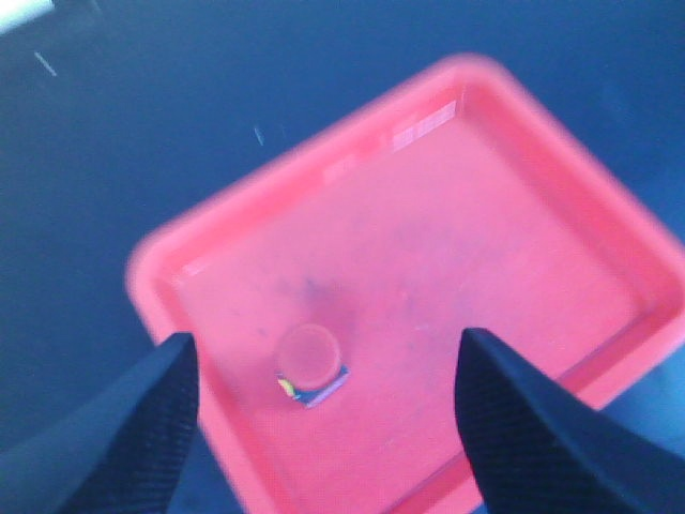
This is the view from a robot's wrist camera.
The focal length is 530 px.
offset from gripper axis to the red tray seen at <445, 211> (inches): 3.8 right, 2.6 down
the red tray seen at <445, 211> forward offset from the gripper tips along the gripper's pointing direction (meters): 0.296
